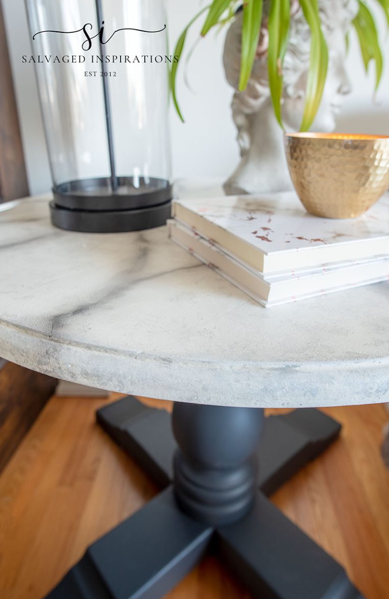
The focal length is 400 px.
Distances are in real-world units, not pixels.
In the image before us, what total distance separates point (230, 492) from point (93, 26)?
2.28 feet

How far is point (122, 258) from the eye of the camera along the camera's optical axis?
459mm

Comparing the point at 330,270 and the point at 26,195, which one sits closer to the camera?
the point at 330,270

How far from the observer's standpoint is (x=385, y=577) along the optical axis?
67 centimetres

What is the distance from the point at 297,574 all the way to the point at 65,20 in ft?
2.76

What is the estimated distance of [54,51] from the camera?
59cm

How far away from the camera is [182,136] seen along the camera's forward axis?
0.97m

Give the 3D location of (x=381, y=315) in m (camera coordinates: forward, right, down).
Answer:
(0.33, 0.15, 0.01)

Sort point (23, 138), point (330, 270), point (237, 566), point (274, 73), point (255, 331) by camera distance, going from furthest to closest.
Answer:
point (23, 138), point (237, 566), point (274, 73), point (330, 270), point (255, 331)

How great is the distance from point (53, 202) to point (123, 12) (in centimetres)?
27

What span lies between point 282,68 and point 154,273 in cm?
35

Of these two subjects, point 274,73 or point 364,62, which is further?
point 364,62

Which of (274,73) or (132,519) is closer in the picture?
(274,73)

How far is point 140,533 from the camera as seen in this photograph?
63cm

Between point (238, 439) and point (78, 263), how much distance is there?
321 mm

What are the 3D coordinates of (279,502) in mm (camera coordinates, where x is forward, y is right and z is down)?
(800, 168, 402)

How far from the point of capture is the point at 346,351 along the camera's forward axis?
28 cm

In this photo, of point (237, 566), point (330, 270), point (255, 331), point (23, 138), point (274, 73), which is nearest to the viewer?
point (255, 331)

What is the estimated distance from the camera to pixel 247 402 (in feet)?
0.89

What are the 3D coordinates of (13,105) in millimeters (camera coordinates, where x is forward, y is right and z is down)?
(843, -377, -405)

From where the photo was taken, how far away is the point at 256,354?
28 cm

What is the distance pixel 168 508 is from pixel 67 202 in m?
0.51

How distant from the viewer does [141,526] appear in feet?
2.09
